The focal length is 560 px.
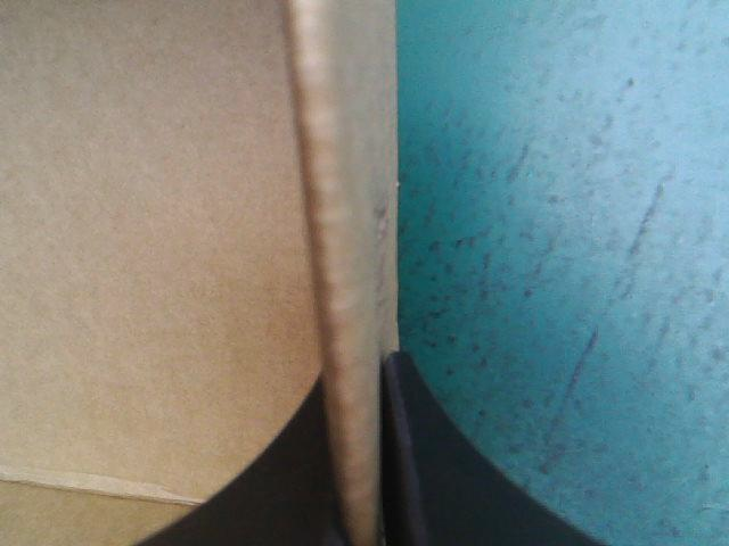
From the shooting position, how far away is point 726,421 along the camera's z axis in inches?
7.10

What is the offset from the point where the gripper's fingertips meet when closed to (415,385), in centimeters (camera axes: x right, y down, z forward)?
(0.8, -0.7, -1.9)

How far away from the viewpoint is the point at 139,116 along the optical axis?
0.534 ft

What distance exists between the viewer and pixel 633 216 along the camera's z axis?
19.2 centimetres

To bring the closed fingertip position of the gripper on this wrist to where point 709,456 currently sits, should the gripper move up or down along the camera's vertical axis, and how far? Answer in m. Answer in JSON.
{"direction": "down", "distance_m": 0.035}

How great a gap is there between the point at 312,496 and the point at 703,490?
0.550 ft

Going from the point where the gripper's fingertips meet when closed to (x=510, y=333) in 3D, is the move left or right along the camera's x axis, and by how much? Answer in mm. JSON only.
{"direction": "right", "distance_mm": 52}

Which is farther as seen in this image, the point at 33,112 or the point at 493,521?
the point at 33,112

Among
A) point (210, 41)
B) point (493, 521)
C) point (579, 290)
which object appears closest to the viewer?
point (493, 521)

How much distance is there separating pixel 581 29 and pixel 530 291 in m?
0.095

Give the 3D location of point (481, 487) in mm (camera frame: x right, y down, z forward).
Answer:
(15, 31, 72)

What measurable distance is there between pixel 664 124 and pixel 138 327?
186 millimetres

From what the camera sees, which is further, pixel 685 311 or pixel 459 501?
pixel 685 311

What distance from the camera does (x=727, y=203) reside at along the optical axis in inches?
7.20

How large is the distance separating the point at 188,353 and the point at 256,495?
0.120 meters

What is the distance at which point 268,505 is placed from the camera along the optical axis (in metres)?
0.067

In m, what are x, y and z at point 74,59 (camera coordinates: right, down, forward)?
(-0.082, -0.053, 0.161)

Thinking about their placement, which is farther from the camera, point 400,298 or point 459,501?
point 400,298

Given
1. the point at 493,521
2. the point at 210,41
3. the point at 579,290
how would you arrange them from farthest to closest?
the point at 579,290, the point at 210,41, the point at 493,521

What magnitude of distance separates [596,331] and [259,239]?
11.9cm

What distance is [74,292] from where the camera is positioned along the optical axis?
181 mm

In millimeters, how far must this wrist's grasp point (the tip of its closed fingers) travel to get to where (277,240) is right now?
63

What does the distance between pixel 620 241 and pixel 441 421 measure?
13.1cm

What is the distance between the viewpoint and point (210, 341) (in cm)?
17.9

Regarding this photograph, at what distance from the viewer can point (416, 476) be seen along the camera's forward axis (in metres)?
0.075

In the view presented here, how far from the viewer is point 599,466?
192 mm

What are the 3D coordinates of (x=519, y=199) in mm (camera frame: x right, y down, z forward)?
(57, -17, 205)
